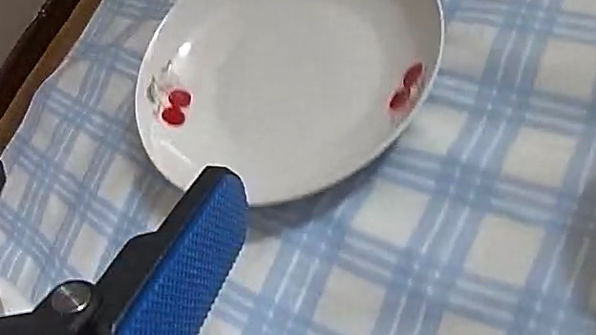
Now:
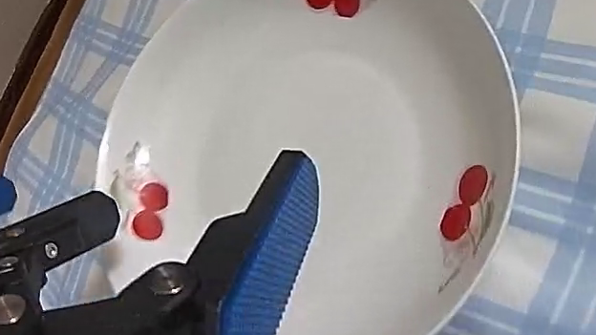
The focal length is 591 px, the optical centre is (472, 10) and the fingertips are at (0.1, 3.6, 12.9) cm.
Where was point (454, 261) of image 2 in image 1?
[397, 120]
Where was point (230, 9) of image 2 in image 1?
out of view
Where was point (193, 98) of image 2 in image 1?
[214, 35]
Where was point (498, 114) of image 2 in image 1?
[431, 36]
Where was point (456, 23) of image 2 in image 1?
out of view
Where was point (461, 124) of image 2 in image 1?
[409, 42]
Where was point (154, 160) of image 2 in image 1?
[181, 73]
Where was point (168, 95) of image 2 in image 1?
[198, 29]
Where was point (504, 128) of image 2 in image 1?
[433, 44]
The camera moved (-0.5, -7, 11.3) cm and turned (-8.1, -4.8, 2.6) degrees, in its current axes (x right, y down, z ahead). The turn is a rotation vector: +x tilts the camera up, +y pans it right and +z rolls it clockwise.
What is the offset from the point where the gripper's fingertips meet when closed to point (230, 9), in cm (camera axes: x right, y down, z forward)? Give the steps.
Match in image 1: out of view, so can't triangulate
Depth by eye ≈ 26.0 cm
Right of the camera ≈ -11.3 cm
Down from the camera ≈ -0.1 cm
From the fingertips = (right, down, depth) - fingertips = (-11.3, -0.1, 26.0) - (0.1, 3.6, 12.9) = (-11.4, -3.7, 13.1) cm
Between the fingers? no
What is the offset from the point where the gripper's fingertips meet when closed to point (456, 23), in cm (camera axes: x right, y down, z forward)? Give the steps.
Match in image 1: out of view, so can't triangulate
Depth by eye ≈ 22.3 cm
Right of the camera = (x - centre x) · depth / focal length = (456 - 472) · 22.3 / 591 = -0.6 cm
Down from the camera = (y - centre y) · depth / focal length = (23 - 10) · 22.3 / 591 = 0.5 cm
From the fingertips = (right, down, depth) - fingertips = (-0.6, 0.5, 22.3) - (0.1, 3.6, 12.9) = (-0.7, -3.1, 9.4) cm
Between the fingers? no
